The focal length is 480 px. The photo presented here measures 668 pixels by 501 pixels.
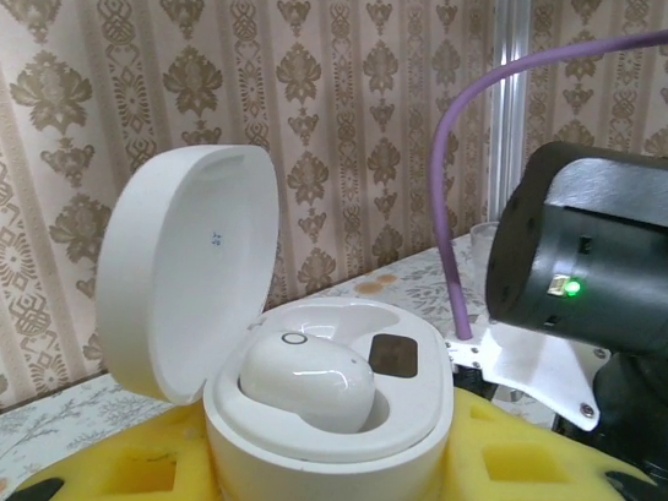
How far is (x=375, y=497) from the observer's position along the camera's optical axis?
0.062 meters

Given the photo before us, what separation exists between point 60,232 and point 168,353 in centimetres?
47.5

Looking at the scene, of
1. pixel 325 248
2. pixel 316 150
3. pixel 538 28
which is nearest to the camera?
pixel 316 150

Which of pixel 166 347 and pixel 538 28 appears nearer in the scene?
pixel 166 347

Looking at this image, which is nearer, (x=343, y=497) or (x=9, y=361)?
(x=343, y=497)

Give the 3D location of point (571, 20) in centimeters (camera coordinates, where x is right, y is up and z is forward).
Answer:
(37.2, 36.0, 74.4)

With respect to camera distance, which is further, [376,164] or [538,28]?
[538,28]

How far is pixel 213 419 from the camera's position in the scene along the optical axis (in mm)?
66

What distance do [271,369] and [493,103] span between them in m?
0.883

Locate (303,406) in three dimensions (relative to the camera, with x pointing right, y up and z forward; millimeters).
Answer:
(-4, -22, 66)

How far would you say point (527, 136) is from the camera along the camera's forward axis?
0.855 meters

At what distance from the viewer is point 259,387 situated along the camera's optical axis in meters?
0.069

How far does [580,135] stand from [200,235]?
840 mm

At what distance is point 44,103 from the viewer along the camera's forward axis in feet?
1.439

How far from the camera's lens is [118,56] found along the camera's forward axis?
468 millimetres

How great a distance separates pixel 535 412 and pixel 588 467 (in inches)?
15.77

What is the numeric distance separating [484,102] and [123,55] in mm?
608

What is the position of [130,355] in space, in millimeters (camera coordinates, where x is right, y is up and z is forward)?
(-26, -13, 60)

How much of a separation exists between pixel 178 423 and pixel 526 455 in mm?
52

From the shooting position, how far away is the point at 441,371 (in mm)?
81

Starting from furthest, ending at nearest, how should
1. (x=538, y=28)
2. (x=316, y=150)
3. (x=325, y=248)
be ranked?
(x=538, y=28) > (x=325, y=248) > (x=316, y=150)

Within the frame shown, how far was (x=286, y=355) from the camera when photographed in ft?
0.233

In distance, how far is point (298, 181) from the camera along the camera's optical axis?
0.638 meters
